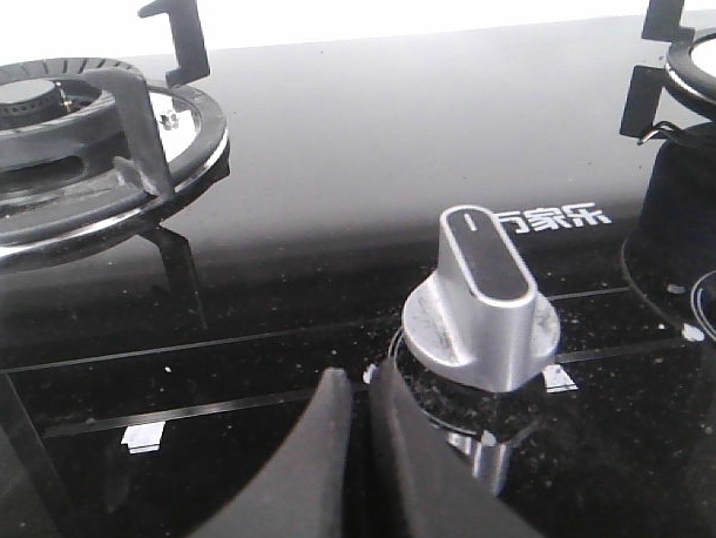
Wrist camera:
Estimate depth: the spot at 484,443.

I'd estimate 144 millimetres.

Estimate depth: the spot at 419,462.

I'd estimate 81 millimetres.

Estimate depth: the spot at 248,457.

I'd estimate 146 millimetres.

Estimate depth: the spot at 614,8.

I'd estimate 556 millimetres.

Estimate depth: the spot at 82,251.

I'd estimate 228 millimetres.

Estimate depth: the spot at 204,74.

I'd estimate 342 millimetres.

